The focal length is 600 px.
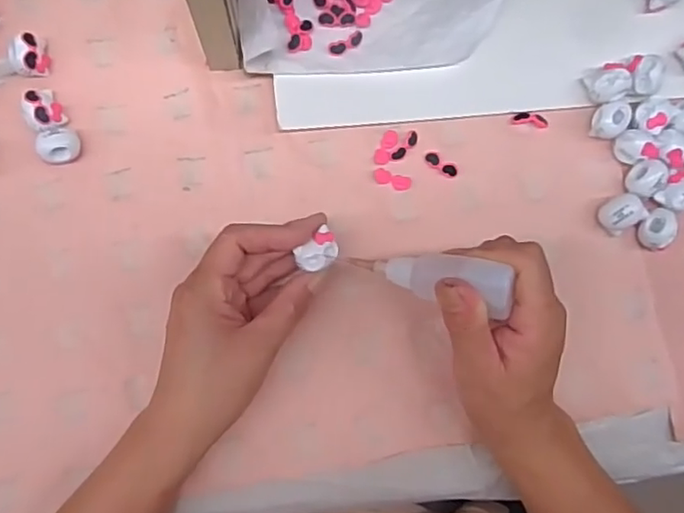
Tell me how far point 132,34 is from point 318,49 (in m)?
0.13

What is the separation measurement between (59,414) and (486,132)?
0.33 meters

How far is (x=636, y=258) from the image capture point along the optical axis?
398 millimetres

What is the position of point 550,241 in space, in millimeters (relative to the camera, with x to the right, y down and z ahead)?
(135, -10, 394)

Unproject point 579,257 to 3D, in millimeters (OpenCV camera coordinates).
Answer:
(154, 0, 395)

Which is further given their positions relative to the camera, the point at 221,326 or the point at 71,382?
the point at 71,382

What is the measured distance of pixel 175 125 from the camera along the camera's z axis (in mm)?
387

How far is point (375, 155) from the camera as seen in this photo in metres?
0.40

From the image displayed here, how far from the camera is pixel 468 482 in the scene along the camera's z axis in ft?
1.26

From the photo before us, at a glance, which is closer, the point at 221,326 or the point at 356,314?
the point at 221,326

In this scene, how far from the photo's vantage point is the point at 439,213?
0.39 metres

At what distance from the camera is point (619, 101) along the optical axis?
0.39 m

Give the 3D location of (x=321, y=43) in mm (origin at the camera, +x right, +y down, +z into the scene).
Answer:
(-14, -138, 383)

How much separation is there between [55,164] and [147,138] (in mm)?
60

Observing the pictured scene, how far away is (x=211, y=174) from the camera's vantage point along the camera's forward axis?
388 mm

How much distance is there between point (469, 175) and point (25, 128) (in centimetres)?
28.8

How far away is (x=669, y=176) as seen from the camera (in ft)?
1.31

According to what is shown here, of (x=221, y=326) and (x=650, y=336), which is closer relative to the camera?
(x=221, y=326)

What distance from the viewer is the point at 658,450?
38.4 cm

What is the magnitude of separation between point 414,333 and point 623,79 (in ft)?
0.69
